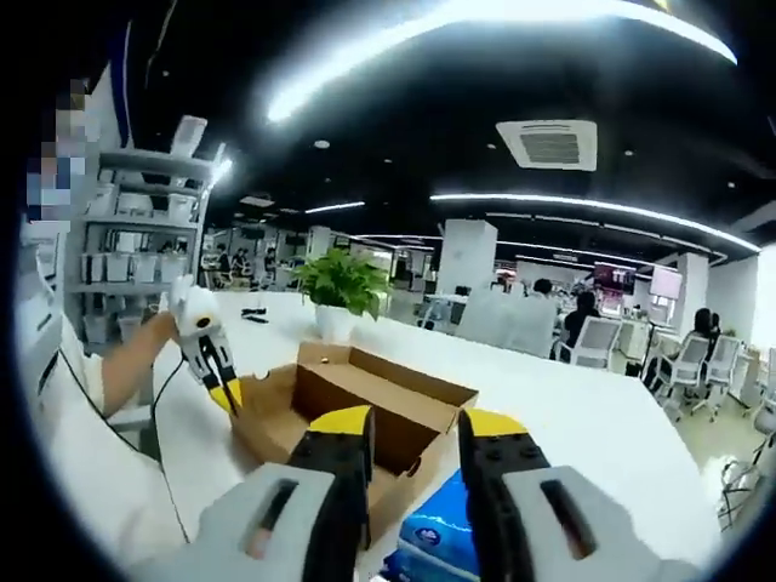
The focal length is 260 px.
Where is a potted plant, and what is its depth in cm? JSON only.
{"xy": [340, 291], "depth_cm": 82.8}
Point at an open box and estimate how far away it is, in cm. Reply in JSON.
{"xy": [394, 424], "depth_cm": 30.9}
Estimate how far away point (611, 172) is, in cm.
208.6
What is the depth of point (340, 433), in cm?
7.7
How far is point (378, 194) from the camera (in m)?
4.691
